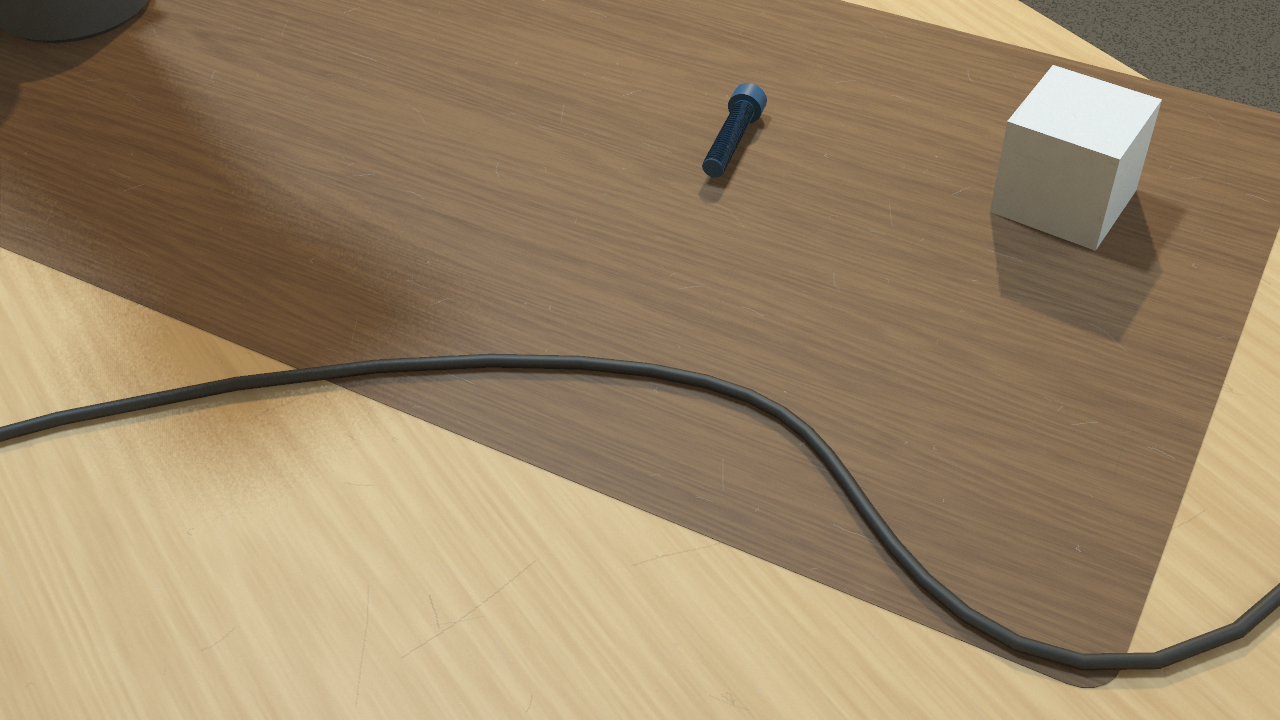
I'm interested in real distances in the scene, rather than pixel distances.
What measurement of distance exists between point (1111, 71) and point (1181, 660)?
0.323 metres

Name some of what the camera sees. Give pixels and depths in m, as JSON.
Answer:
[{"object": "bolt", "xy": [734, 127], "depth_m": 0.629}]

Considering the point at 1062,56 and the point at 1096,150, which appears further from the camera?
the point at 1062,56

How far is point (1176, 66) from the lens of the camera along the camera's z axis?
79.79 inches

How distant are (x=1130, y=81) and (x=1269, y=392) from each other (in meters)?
0.196

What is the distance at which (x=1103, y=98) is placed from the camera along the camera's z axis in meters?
0.581

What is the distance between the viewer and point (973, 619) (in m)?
0.457

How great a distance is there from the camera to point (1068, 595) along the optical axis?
468 mm

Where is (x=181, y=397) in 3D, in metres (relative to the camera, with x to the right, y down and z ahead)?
(-0.168, 0.014, 0.533)

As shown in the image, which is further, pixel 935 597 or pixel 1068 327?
pixel 1068 327

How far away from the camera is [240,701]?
447 millimetres

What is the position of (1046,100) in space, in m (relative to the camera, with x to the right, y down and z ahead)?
(0.162, -0.103, 0.580)

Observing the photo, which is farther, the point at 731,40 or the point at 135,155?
the point at 731,40

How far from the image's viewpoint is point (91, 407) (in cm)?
52.8

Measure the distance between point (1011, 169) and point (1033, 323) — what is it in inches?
2.69

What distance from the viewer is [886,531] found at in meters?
0.481

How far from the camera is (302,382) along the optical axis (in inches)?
21.31
